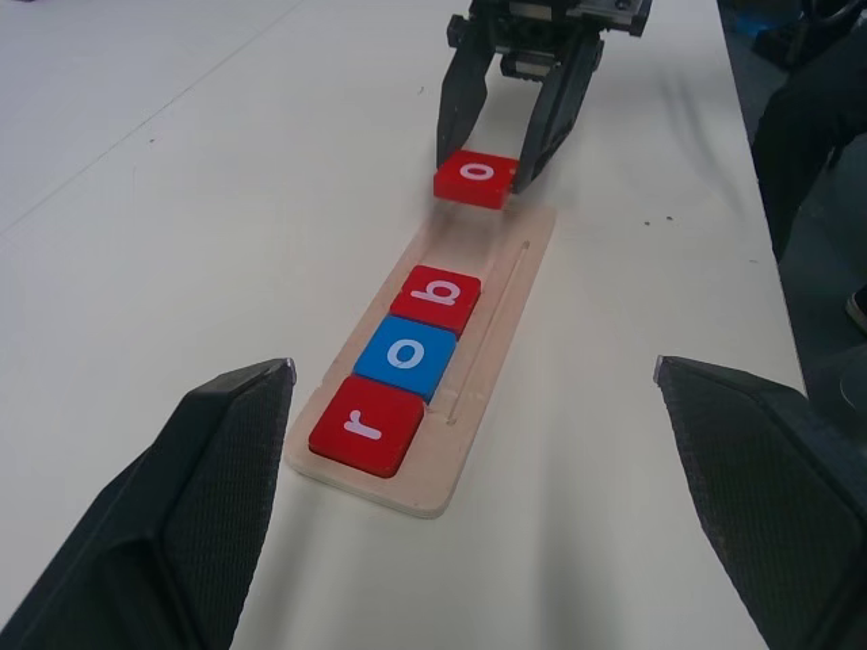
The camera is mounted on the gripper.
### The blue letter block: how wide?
3.2 centimeters

